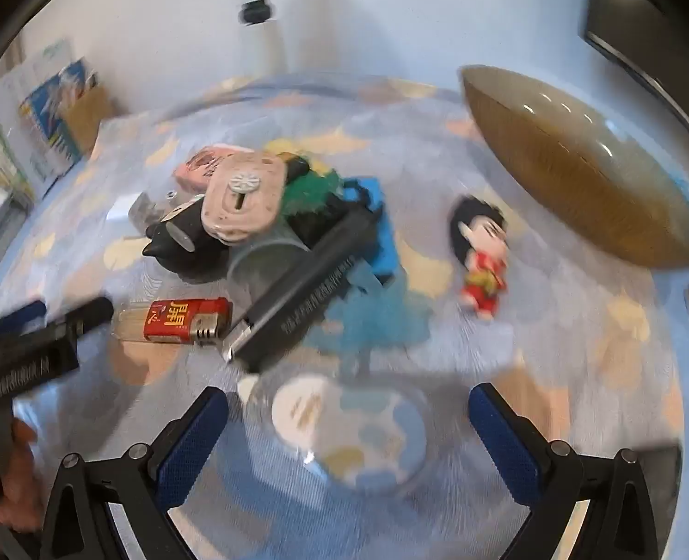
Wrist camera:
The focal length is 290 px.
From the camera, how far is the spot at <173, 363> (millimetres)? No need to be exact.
135 millimetres
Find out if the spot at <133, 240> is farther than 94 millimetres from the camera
yes
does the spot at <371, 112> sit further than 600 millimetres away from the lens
no
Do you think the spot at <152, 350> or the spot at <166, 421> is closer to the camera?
the spot at <166, 421>
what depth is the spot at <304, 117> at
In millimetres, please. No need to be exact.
253 millimetres
